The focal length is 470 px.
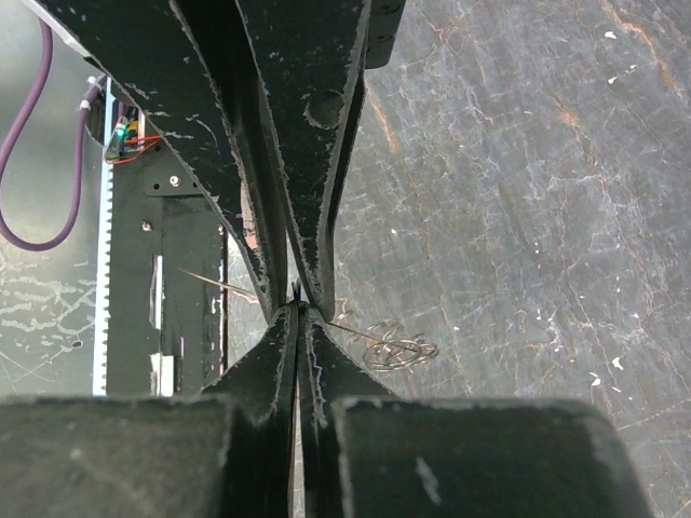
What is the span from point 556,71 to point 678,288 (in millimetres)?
230

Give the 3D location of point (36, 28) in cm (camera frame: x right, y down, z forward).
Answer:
(-34.0, -25.4, 48.1)

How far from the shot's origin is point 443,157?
1.507 ft

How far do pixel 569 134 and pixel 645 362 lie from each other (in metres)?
0.217

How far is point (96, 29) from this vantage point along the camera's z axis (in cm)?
7.1

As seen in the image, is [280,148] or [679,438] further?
[679,438]

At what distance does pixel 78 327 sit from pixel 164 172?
0.174m

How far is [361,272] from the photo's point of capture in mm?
443

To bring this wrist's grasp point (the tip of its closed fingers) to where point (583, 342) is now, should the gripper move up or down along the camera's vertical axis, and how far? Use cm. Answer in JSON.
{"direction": "down", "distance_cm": 5.7}

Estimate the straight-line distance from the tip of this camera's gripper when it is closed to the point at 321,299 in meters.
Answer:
0.014

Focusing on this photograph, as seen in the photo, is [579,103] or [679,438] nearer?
[679,438]

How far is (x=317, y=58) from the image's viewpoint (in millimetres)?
81

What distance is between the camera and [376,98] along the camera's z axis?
46.9 cm

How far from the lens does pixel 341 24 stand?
0.075 m

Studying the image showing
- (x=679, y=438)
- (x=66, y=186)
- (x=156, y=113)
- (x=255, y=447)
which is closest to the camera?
(x=255, y=447)

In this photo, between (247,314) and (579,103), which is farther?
(579,103)

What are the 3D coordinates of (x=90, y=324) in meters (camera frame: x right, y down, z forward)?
(-0.248, 0.064, 0.432)

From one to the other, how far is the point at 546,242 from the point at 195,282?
331 millimetres

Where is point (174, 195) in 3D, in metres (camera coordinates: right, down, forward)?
(-0.168, -0.062, 0.445)

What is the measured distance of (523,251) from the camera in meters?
0.446

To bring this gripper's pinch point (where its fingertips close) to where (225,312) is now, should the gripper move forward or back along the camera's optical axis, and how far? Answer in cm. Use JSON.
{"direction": "forward", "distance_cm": 28.8}

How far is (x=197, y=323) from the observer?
1.424ft

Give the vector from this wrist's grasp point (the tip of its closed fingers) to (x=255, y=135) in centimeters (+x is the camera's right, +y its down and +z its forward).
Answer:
(-0.5, -4.4, -4.7)

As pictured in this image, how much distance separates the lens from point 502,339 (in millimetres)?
434

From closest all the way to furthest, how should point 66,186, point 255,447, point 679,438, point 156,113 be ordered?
point 255,447
point 156,113
point 679,438
point 66,186

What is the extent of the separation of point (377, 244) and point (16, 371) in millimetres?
371

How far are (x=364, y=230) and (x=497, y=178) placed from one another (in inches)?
5.30
